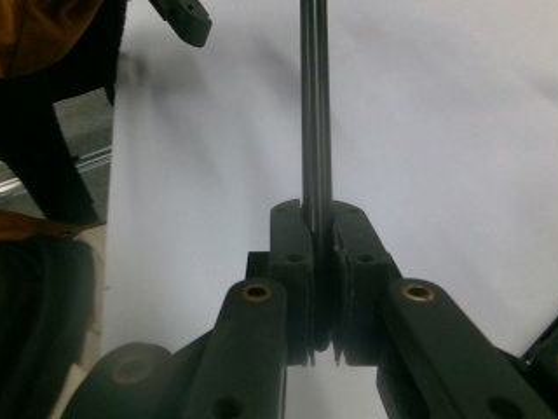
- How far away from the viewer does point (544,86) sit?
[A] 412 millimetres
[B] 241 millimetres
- B
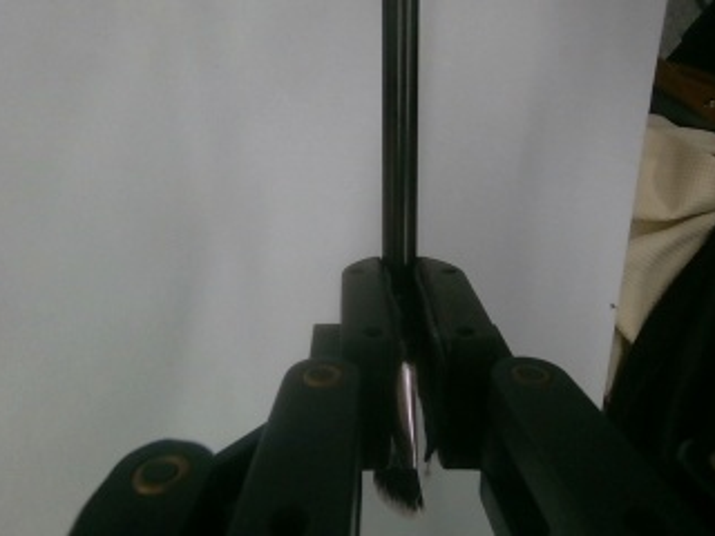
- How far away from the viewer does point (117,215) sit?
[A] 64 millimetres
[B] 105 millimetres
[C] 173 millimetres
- C
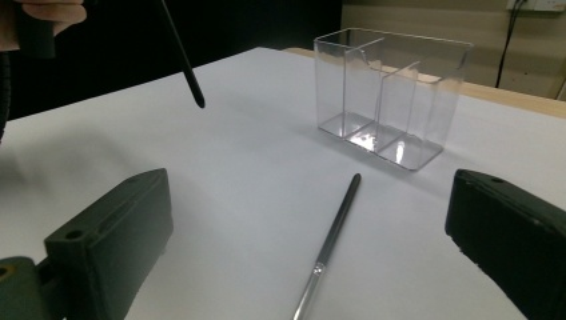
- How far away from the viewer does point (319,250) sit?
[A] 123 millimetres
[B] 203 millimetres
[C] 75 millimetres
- B
